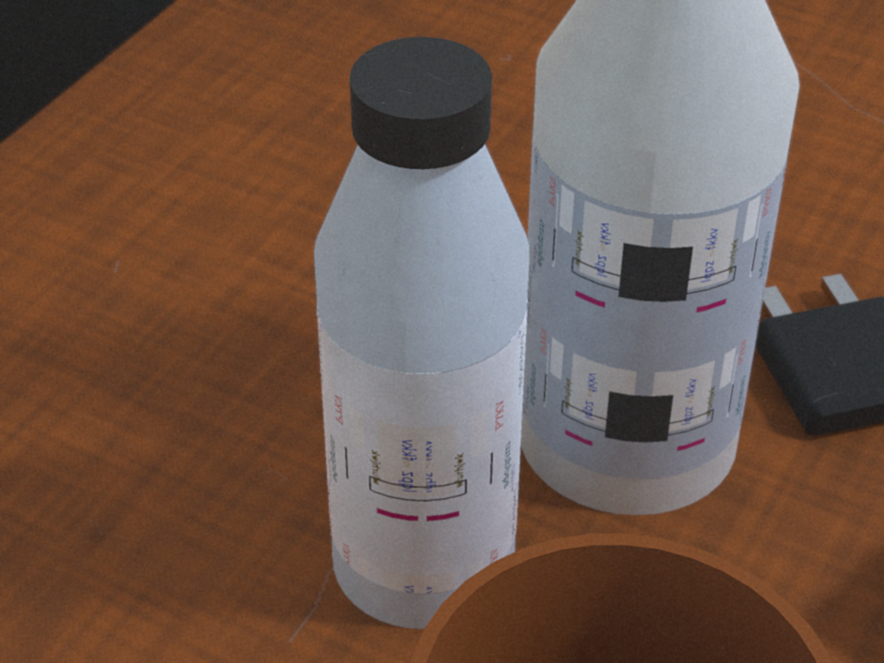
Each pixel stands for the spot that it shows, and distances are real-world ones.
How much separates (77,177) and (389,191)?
0.824 feet

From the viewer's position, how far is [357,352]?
39.7 centimetres

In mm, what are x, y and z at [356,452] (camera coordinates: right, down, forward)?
(-20, 29, 421)

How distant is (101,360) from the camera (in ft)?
1.746

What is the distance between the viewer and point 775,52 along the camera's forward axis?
410 millimetres

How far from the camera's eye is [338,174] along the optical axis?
59.9 centimetres

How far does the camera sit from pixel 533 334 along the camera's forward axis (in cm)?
46.8

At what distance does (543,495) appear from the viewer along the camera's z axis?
493 millimetres

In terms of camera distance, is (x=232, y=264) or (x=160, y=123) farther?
(x=160, y=123)

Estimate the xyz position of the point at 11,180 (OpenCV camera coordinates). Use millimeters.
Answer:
(-146, -51, 596)

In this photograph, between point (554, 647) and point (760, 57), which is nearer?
point (554, 647)

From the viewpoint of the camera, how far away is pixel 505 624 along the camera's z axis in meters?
0.354

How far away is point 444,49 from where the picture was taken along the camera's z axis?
0.377 meters

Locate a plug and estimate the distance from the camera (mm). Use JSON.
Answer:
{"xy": [827, 357], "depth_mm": 515}

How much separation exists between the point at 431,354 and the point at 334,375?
0.099 feet

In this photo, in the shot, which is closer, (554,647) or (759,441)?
(554,647)

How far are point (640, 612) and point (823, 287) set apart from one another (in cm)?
21.6

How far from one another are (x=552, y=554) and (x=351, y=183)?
9.3cm
